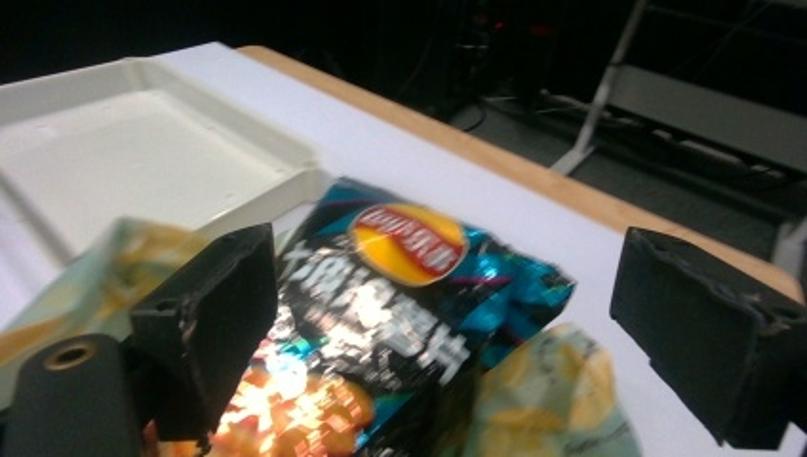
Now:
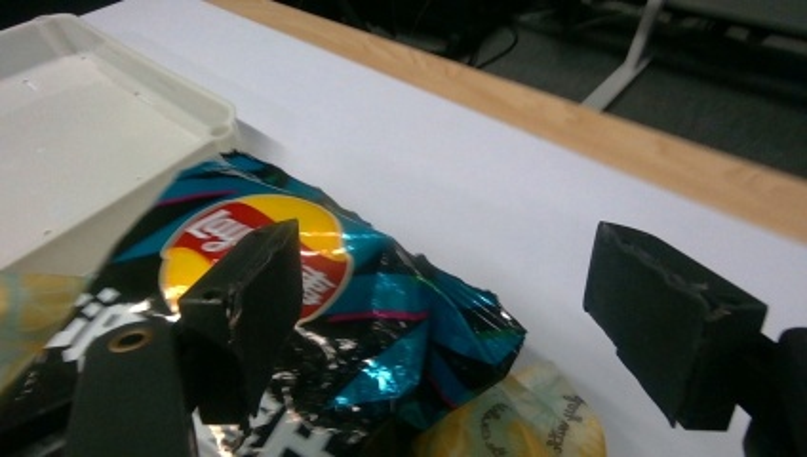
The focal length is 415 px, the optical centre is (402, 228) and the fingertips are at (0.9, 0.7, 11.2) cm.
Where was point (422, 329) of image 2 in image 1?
[508, 288]
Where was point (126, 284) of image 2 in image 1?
[332, 246]
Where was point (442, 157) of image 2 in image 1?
[468, 200]
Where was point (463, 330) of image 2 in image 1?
[534, 288]
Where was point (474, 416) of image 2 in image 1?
[533, 347]
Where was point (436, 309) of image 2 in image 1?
[518, 275]
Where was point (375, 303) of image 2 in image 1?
[479, 270]
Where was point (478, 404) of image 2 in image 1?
[536, 340]
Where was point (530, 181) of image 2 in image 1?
[534, 222]
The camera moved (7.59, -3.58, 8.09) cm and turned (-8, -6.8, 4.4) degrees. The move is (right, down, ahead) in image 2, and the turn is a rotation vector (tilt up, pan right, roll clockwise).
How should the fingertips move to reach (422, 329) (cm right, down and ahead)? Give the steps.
Same point in image 1: (508, 288)
Lens distortion: small
Corrected for the turn = (508, 288) rotated by (8, 6.8, -4.4) degrees = (563, 220)
Parallax in x = 563 − 422 = 141 px
Pixels from centre = 563 − 402 = 161 px
Depth = (focal length × move right − pixels from centre × move ahead) ÷ parallax = (415 × 7.59 − 161 × 8.09) ÷ 141 = (3149.85 − 1302.49) ÷ 141 = 1847.36 ÷ 141 = 13.1 cm
Right of the camera = (x − centre x) × depth ÷ focal length = (422 − 402) × 13.1 ÷ 415 = 0.6 cm
Down from the camera = (y − centre y) × depth ÷ focal length = (329 − 228) × 13.1 ÷ 415 = 3.2 cm
Offset = (right, down, depth) − fingertips = (0.6, 3.2, 13.1) − (0.9, 0.7, 11.2) = (-0.3, 2.5, 1.9) cm
Between the fingers? no
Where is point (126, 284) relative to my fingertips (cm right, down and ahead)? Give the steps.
Same point in image 1: (332, 246)
Lens distortion: small
Corrected for the turn = (332, 246) rotated by (8, 6.8, -4.4) degrees = (381, 191)
Parallax in x = 381 − 126 = 255 px
Pixels from centre = 381 − 402 = -21 px
Depth = (focal length × move right − pixels from centre × move ahead) ÷ parallax = (415 × 7.59 − (-21) × 8.09) ÷ 255 = (3149.85 − (-169.89)) ÷ 255 = 3319.74 ÷ 255 = 13.0 cm
Right of the camera = (x − centre x) × depth ÷ focal length = (126 − 402) × 13.0 ÷ 415 = -8.6 cm
Down from the camera = (y − centre y) × depth ÷ focal length = (284 − 228) × 13.0 ÷ 415 = 1.8 cm
Offset = (right, down, depth) − fingertips = (-8.6, 1.8, 13.0) − (0.9, 0.7, 11.2) = (-9.5, 1.1, 1.8) cm
Between the fingers? no
